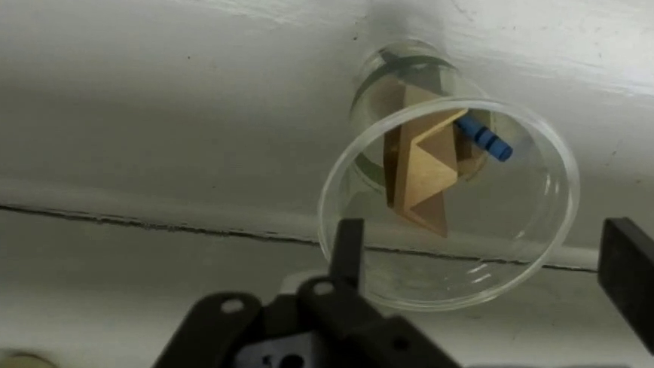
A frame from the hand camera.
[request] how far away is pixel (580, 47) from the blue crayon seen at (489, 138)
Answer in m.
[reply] 0.093 m
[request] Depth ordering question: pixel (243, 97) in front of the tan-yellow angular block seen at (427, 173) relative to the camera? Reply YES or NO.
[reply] NO
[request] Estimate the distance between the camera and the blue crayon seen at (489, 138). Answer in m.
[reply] 0.231 m
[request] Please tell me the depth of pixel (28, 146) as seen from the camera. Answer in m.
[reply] 0.301 m
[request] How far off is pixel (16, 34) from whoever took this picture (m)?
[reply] 0.266 m
